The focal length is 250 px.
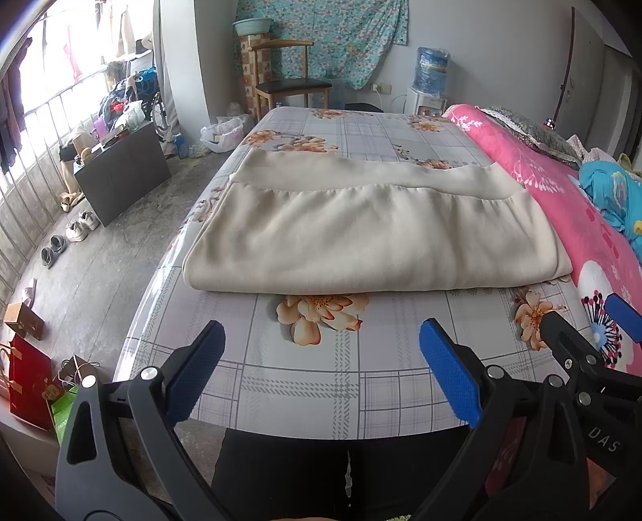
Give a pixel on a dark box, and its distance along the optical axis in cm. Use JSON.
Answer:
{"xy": [120, 172], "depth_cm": 96.3}

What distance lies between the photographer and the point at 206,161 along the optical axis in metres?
1.391

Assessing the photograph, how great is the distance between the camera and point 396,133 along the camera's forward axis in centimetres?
53.5

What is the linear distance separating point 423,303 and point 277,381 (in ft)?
0.524

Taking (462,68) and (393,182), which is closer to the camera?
(393,182)

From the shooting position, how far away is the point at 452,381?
0.237ft

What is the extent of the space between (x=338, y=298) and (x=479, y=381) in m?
0.182

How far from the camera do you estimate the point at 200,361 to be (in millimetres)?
82

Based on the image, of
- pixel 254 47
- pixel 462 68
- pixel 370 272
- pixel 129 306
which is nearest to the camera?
pixel 370 272

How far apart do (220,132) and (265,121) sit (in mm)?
1067

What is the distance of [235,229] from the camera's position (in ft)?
0.883

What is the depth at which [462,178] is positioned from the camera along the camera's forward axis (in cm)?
32.8

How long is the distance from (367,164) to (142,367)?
0.379 meters

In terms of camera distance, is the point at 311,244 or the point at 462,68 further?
the point at 462,68

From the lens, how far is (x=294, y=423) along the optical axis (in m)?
0.163

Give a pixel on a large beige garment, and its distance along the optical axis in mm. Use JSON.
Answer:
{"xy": [373, 237], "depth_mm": 244}

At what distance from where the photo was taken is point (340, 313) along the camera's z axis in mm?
229

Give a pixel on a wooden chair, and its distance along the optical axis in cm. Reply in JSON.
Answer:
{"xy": [289, 80], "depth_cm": 132.1}

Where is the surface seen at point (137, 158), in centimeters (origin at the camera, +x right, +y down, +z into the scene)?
(-104.4, -54.6, 101.7)

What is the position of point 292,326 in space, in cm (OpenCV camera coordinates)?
(-2.7, 6.6, 21.9)
